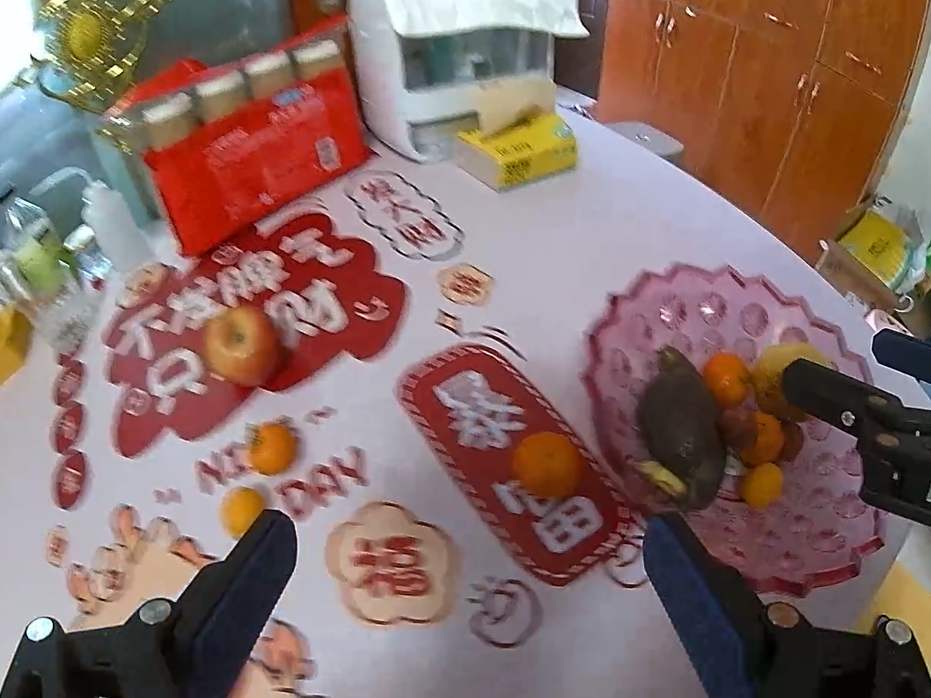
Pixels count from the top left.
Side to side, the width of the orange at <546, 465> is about 0.049 m.
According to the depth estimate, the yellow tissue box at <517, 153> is 0.502 m from the camera.
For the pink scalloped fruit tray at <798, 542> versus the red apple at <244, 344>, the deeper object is the red apple.
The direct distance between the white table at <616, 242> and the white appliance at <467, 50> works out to 0.317 m.
